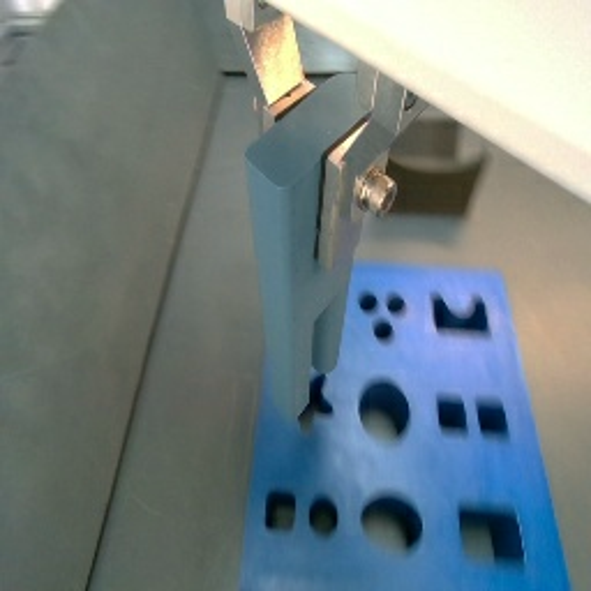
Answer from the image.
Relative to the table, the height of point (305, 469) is 0.049 m.
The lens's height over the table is 0.345 m.
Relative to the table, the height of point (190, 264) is 0.000 m.
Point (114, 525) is 0.000 m above the table.
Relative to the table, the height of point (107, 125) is 0.096 m.
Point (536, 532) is 0.050 m above the table.
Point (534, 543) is 0.050 m above the table.
